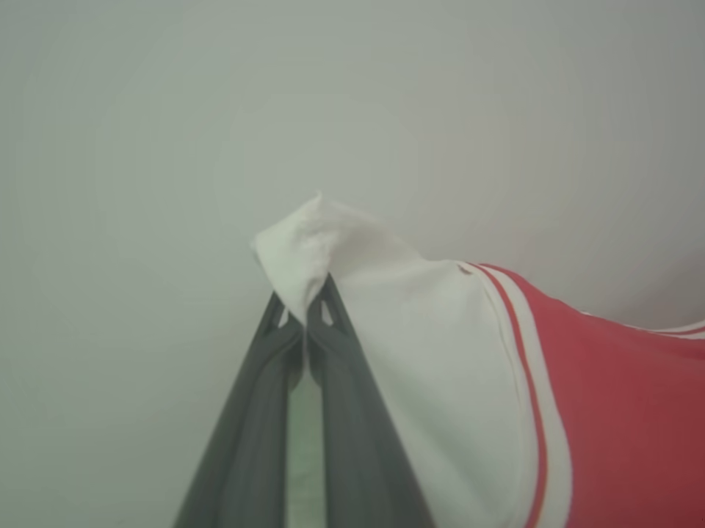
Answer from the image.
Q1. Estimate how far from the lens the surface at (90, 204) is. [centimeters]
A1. 21.6

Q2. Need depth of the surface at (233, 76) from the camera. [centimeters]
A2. 21.7

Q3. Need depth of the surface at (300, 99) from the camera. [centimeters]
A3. 22.3

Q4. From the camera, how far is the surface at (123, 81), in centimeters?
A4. 20.6

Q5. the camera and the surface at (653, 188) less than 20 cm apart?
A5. no

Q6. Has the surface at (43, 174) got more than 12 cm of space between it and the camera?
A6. yes

